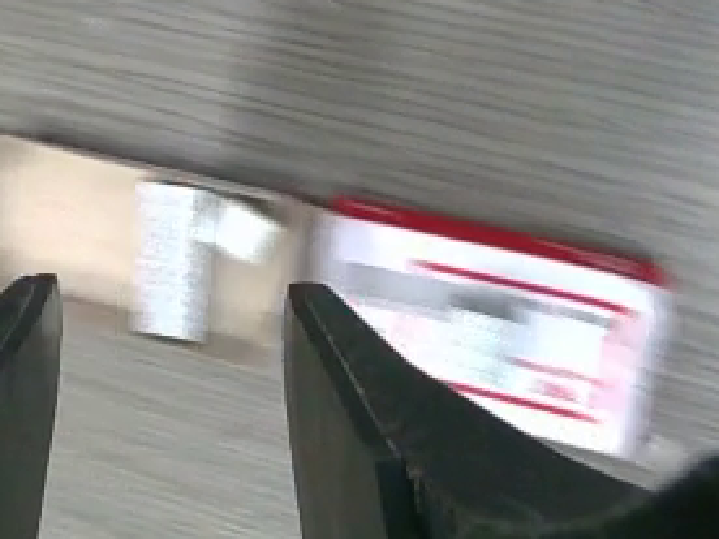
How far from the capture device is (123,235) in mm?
235

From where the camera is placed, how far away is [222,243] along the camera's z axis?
0.226 m

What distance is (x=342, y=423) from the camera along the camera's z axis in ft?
0.318

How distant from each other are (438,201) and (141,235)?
0.068m

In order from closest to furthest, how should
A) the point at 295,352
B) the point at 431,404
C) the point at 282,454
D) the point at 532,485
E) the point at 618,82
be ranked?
the point at 532,485 → the point at 431,404 → the point at 295,352 → the point at 618,82 → the point at 282,454

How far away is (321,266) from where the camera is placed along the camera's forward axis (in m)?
0.229

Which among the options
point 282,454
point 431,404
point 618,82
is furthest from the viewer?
point 282,454

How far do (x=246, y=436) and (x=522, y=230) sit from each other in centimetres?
8.1

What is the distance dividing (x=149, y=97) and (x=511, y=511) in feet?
0.564

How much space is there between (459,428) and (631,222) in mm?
137

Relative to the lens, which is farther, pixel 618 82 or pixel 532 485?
pixel 618 82

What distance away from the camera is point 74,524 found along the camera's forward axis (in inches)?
10.36

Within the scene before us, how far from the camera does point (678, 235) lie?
22.1 cm

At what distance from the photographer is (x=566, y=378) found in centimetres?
22.0

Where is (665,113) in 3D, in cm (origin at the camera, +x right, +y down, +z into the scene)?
(6.0, -3.1, 21.3)

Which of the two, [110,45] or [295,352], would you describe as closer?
[295,352]

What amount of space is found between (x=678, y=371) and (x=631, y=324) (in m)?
0.022

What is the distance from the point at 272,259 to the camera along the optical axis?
228mm

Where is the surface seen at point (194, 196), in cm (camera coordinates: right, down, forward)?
(-3.7, -1.6, 22.3)

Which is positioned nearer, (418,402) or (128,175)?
(418,402)

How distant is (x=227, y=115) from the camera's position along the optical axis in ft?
0.733

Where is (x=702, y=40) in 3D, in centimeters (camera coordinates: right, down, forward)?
(6.5, -4.5, 20.8)

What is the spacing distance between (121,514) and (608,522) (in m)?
0.232
